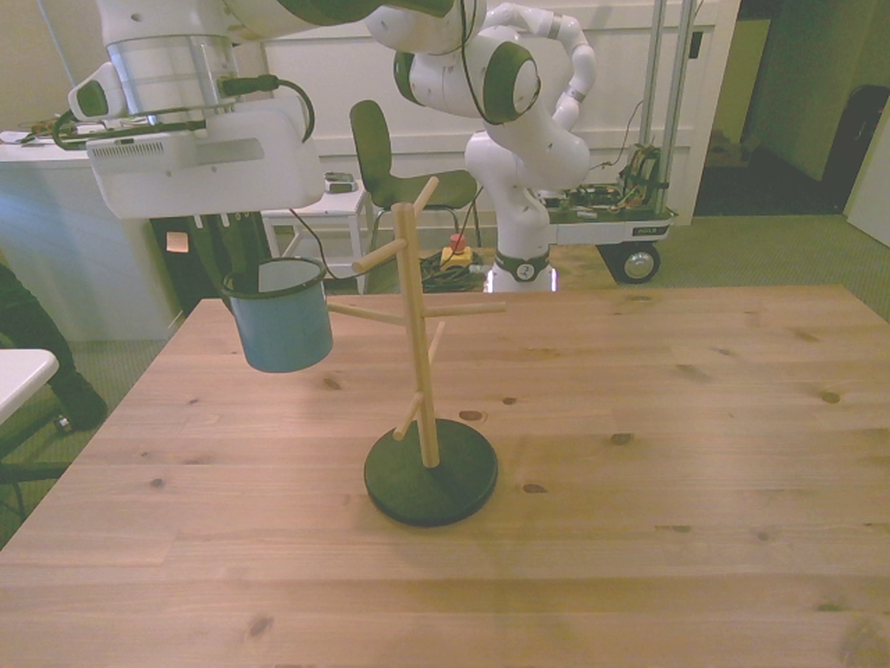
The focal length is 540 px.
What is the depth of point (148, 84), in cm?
37.6
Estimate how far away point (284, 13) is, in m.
0.41
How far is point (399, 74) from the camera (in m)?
0.78
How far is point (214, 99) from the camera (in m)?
0.40
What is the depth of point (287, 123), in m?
0.39
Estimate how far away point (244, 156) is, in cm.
40.6
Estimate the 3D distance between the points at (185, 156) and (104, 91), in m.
0.07
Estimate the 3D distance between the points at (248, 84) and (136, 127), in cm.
9.9
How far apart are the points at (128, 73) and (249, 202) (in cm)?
11.4
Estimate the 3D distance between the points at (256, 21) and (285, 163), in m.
0.13
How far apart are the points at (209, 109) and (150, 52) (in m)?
0.05
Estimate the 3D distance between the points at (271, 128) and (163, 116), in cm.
8.3
